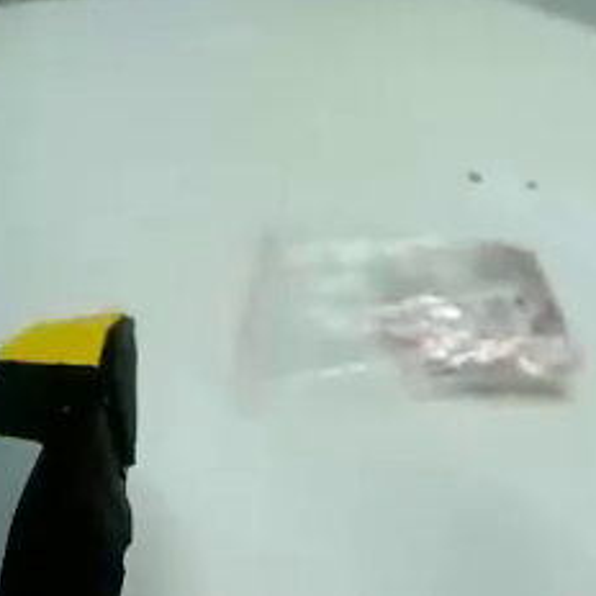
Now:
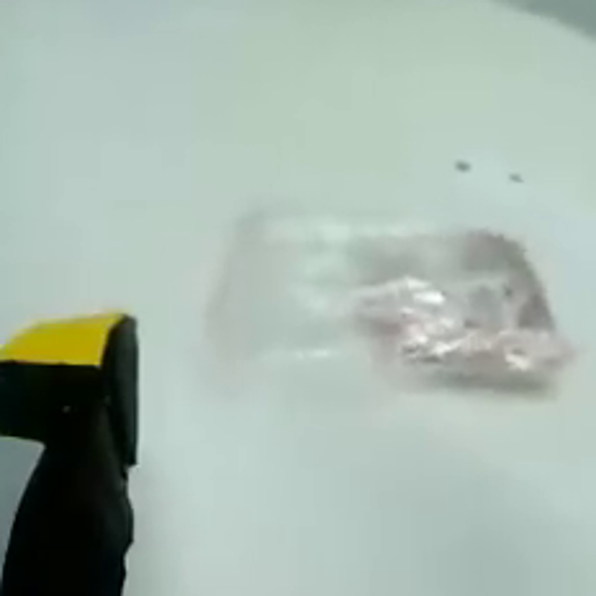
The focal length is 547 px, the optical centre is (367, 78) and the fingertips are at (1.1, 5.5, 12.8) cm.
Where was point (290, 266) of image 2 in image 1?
[306, 287]
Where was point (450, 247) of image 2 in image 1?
[464, 260]
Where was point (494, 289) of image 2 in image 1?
[507, 298]
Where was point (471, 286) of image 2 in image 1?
[485, 297]
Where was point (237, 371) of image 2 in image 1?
[257, 391]
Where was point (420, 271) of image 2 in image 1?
[436, 287]
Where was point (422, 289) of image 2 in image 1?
[438, 304]
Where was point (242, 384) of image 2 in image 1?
[262, 403]
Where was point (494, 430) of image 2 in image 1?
[508, 437]
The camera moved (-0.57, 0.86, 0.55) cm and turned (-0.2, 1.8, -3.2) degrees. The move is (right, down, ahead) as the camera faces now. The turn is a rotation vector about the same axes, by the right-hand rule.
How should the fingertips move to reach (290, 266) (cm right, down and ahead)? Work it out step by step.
In image 1: (306, 287)
Lens distortion: too large to triangulate
Estimated depth ≈ 20.8 cm
Right of the camera ≈ -3.1 cm
Down from the camera ≈ 7.5 cm
Offset = (right, down, depth) - fingertips = (-3.1, 7.5, 20.8) - (1.1, 5.5, 12.8) = (-4.2, 2.0, 8.0) cm
Between the fingers? no
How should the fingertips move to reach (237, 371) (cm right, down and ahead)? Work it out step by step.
In image 1: (257, 391)
Lens distortion: too large to triangulate
Estimated depth ≈ 15.3 cm
Right of the camera ≈ -4.1 cm
Down from the camera ≈ 9.3 cm
Offset = (right, down, depth) - fingertips = (-4.1, 9.3, 15.3) - (1.1, 5.5, 12.8) = (-5.2, 3.8, 2.5) cm
Between the fingers? no
